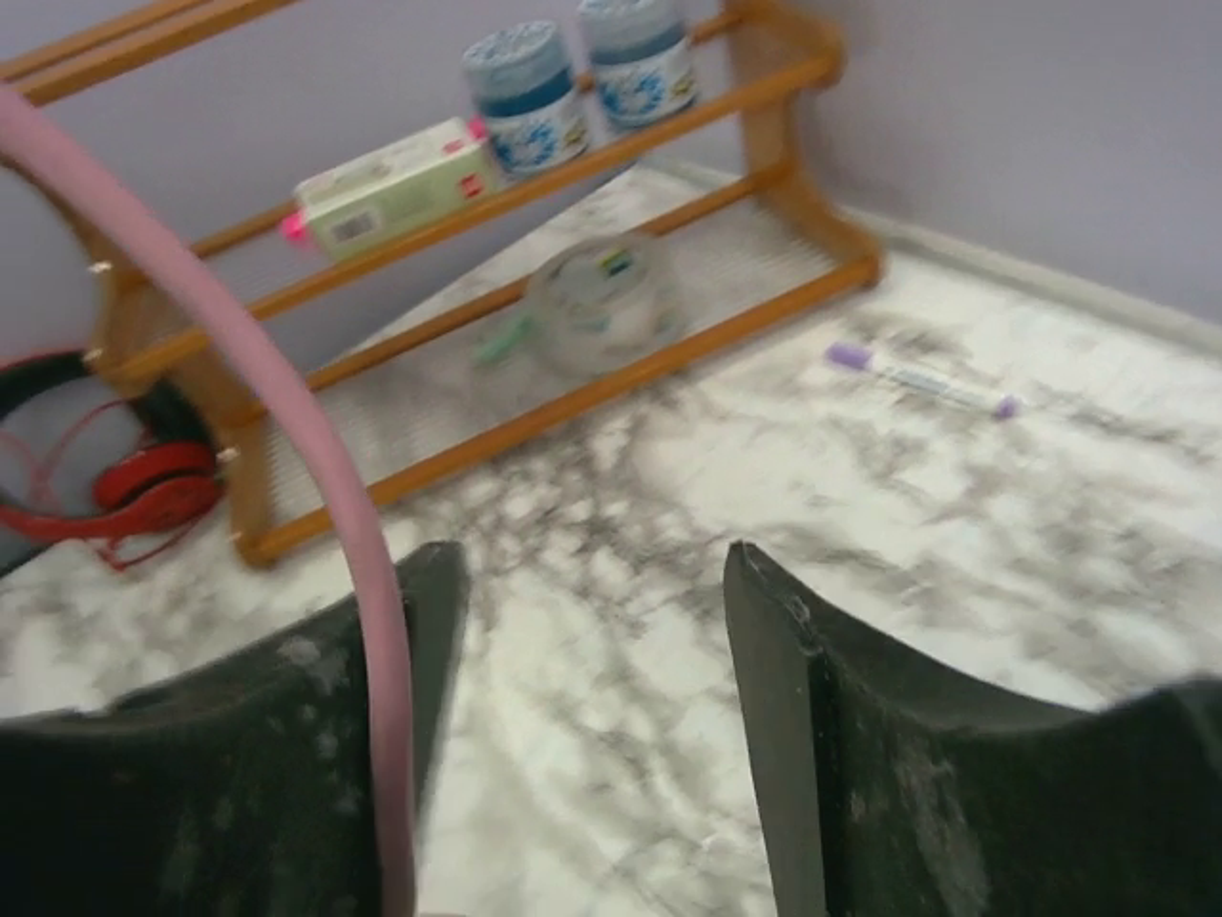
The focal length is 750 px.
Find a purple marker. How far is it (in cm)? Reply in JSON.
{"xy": [846, 354], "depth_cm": 50.7}
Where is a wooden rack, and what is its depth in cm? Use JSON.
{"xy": [783, 52], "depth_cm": 50.4}
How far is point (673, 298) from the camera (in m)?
0.548
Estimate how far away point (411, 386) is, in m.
0.617
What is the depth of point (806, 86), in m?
0.476
